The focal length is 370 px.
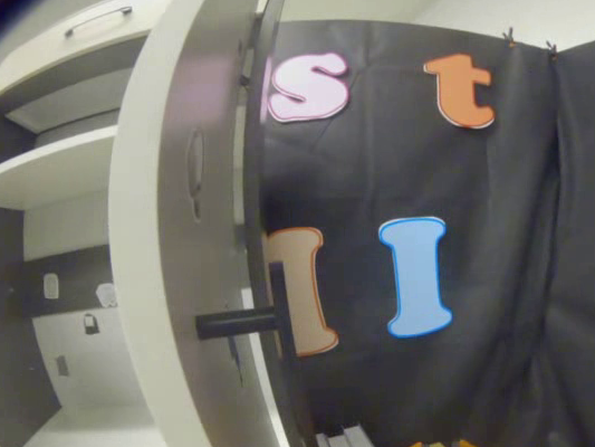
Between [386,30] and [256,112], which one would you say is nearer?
[256,112]

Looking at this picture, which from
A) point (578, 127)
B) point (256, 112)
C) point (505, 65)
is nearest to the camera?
point (256, 112)

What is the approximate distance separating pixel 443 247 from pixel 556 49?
2.926ft

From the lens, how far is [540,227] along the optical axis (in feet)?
2.605

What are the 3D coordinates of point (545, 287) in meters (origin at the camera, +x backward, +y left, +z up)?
(-0.789, -0.668, -0.181)

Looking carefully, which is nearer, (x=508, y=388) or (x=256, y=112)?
(x=256, y=112)

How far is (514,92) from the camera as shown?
2.772 ft

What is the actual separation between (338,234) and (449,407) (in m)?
0.625

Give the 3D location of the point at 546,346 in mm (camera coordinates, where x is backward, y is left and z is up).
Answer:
(-765, -685, -382)

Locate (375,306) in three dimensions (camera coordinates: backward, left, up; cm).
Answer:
(-80.6, -18.1, -22.2)

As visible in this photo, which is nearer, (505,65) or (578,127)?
(578,127)

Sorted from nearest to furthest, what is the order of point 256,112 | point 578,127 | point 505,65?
point 256,112 < point 578,127 < point 505,65

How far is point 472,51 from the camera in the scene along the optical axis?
34.63 inches

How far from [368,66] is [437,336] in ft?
2.722

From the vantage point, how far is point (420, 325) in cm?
80.6

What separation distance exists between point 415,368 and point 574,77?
1.075 metres

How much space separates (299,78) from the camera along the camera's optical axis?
0.857 meters

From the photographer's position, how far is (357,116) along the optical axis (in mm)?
842

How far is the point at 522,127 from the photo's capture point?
822 millimetres

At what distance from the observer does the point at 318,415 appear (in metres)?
0.794

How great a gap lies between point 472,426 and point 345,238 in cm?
75.9

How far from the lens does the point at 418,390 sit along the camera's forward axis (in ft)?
2.630

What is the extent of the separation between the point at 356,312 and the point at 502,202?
491 mm
